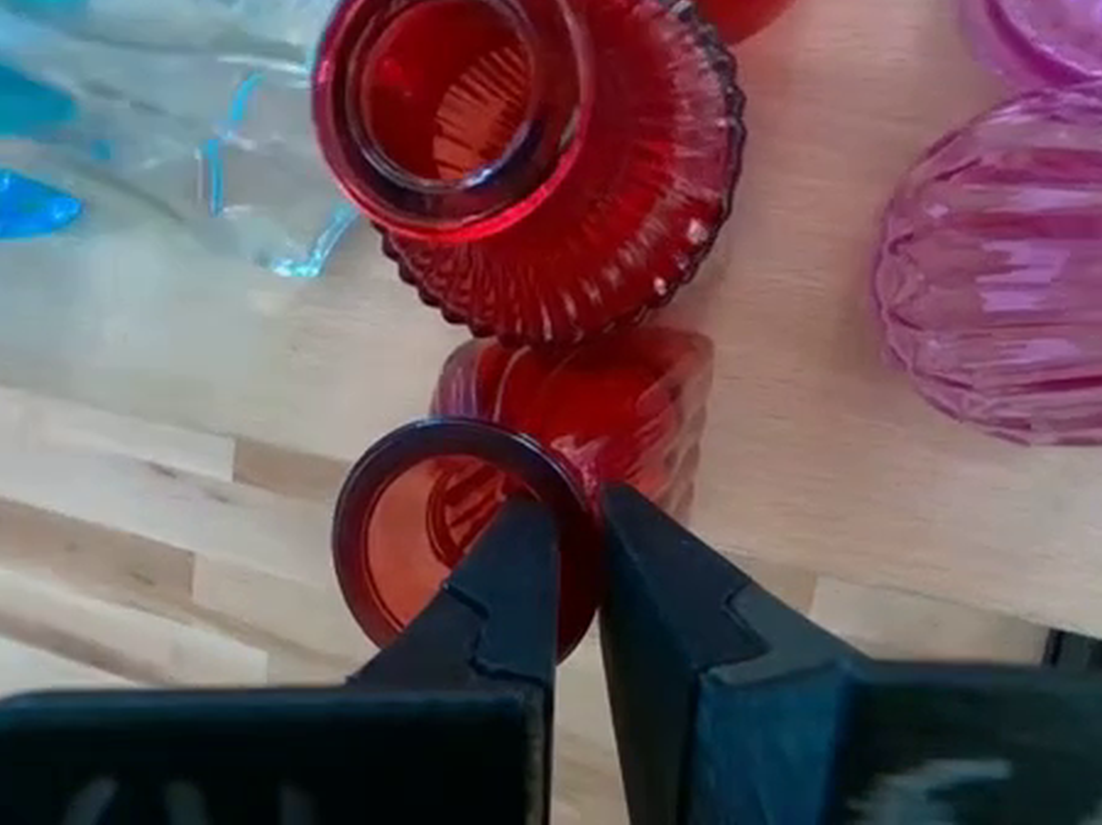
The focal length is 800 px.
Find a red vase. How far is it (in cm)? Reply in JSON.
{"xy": [598, 175], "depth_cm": 10.9}
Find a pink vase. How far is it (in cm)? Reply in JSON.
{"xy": [1073, 263], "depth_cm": 11.2}
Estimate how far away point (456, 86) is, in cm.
10.2
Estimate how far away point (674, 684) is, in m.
0.066
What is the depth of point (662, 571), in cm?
7.8
